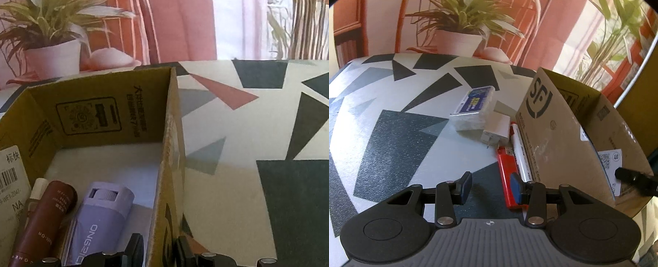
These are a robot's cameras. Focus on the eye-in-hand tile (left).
**Judging from the image, how far is the patterned table seen at (318,149) from the dark brown tube seen at (43,226)?
A. 5.6 inches
B. 12.0 inches
C. 26.0 inches
D. 2.6 inches**
B.

**From the camera, how far is the surface at (0,145)?
A. 12.2 inches
B. 8.4 inches**
B.

**Note to self: check how much farther the surface at (49,14) is from the camera than the patterned table seen at (318,149).
A. 8.7 inches
B. 12.4 inches**
A.

